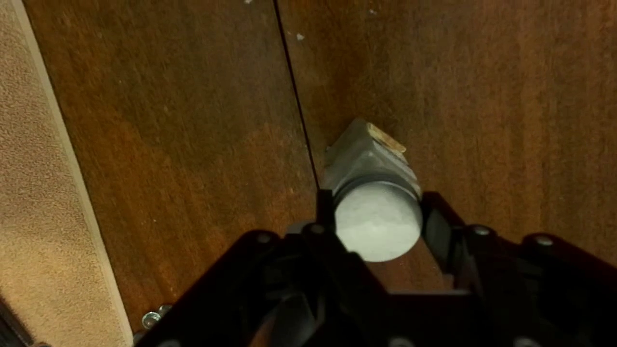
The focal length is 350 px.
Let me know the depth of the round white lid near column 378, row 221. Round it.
16 cm
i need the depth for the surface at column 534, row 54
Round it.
24 cm
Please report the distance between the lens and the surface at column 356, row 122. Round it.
25 cm
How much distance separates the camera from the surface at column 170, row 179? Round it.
28 cm
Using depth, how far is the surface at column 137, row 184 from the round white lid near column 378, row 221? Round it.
21 cm
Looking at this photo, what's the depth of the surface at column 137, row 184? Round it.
29 cm
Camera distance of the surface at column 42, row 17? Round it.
24 cm
